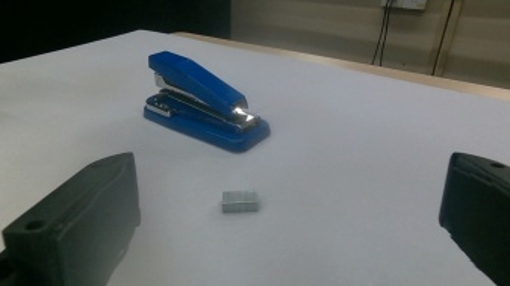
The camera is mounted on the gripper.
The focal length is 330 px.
Would the stapler make it through a 4.2 inches-wide passage? Answer yes or no.
yes
What depth does the camera see the stapler at? Roughly is fine. Tell me briefly.
About 12 inches from the camera.
